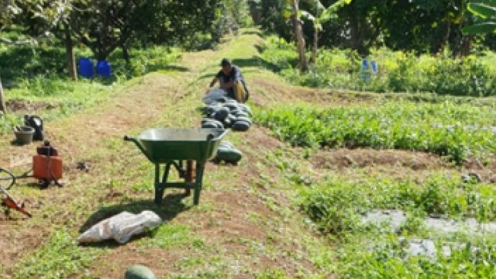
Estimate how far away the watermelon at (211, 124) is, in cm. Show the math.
Edge pixels: (201, 124), (223, 125)
Real span ~ 35.8 cm
Apparent span = sqrt((223 - 201)**2 + (125 - 124)**2) = 22 px
Focal length ~ 620 px
Depth = focal length * real span / apparent span = 620 * 35.8 / 22 = 1008.9 cm
